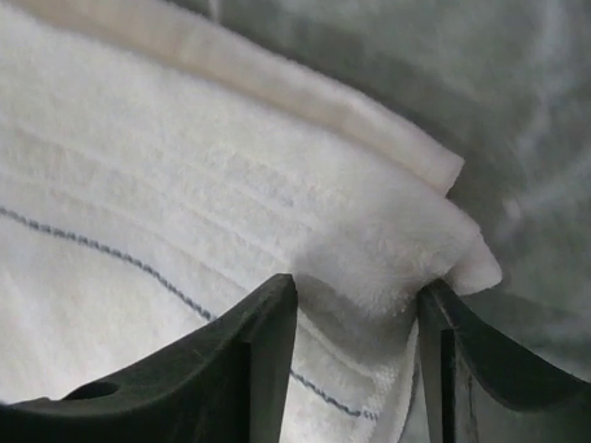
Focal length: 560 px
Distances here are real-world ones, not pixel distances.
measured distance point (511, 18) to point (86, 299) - 16.1 cm
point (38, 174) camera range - 19.5 cm
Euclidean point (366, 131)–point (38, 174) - 11.5 cm
